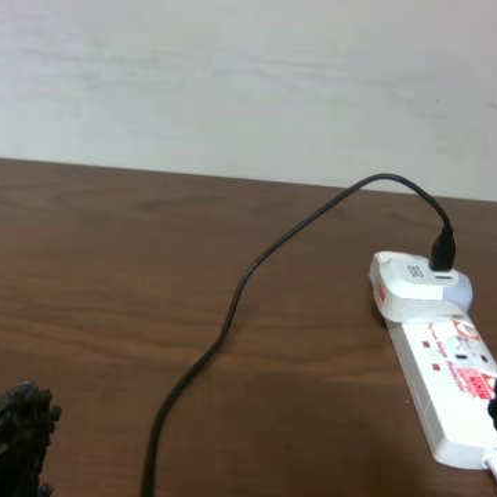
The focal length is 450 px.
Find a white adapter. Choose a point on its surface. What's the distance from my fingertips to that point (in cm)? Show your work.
Where the fingertips would meet: pixel (254, 410), depth ≈ 9.5 cm
White adapter: pixel (423, 297), depth ≈ 33.3 cm
Ahead = object depth − fingertip depth = 33.3 − 9.5 = 23.8 cm
Right of the fingertips ≈ 12.5 cm
Down from the fingertips ≈ 0.3 cm
Straight-line distance = √(ahead² + right² + down²) = √(23.8² + 12.5² + 0.3²) = 26.9 cm
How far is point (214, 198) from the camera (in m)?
0.57
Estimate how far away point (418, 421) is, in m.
0.30
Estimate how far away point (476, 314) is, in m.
0.40
